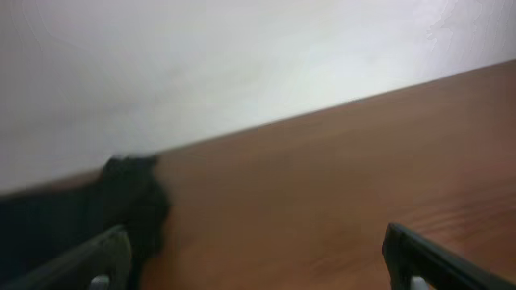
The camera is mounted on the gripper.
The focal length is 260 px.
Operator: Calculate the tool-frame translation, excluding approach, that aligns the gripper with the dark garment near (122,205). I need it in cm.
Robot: It's 20 centimeters to the left and 18 centimeters down.
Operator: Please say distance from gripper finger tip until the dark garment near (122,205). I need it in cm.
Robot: The dark garment near (122,205) is 36 centimeters away.
